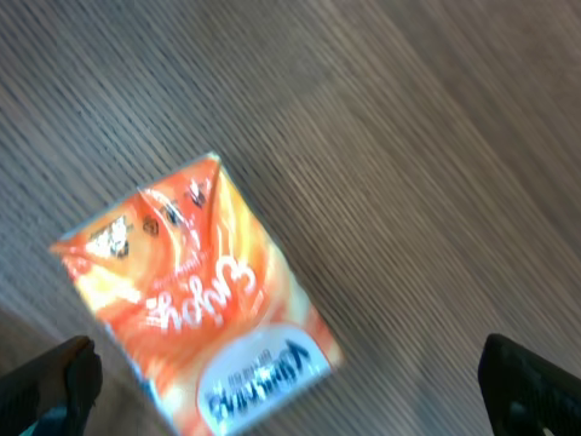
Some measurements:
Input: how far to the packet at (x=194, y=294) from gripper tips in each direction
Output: 2.5 cm left, 0.7 cm up, 1.6 cm forward.
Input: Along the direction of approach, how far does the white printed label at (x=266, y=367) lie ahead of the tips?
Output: ~0.7 cm.
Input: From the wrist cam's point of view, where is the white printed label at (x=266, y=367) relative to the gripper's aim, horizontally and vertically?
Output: 0.5 cm left, 1.1 cm down.
